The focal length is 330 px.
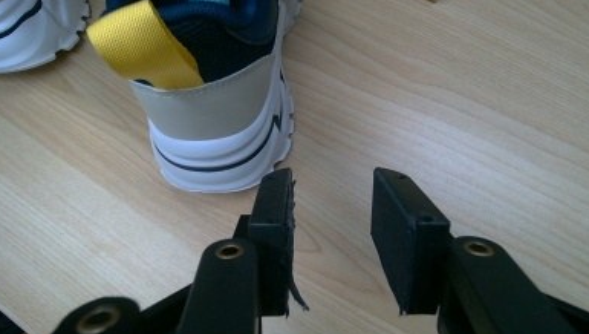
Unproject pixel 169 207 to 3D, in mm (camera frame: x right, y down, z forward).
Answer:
(-74, 24, 198)

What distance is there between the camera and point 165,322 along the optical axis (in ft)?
0.212

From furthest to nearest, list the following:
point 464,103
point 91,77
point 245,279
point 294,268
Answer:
point 91,77 > point 464,103 > point 294,268 > point 245,279

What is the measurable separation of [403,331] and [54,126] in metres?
0.246

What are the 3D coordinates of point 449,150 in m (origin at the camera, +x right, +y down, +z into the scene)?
(0.093, -0.010, 0.196)

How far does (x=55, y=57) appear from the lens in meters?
0.235

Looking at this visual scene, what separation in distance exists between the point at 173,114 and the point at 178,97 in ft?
0.039

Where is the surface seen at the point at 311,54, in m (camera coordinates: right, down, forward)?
(0.011, -0.076, 0.224)

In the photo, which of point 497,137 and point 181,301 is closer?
point 181,301

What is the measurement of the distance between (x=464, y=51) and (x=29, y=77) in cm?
29.6

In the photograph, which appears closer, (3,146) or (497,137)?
(497,137)

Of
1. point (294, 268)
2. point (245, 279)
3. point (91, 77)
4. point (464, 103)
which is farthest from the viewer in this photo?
point (91, 77)

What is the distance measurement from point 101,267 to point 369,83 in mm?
194

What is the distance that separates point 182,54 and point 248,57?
3.6cm

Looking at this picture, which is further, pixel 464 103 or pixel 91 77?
pixel 91 77

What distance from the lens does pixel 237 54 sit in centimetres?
13.4

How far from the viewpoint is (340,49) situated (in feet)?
0.734

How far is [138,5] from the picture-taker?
96 millimetres

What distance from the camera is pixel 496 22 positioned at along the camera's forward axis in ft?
0.727

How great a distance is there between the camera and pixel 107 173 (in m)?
0.208

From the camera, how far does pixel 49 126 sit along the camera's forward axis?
22.1 cm

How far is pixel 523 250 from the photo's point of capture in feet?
0.576

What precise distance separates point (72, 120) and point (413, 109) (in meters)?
0.221
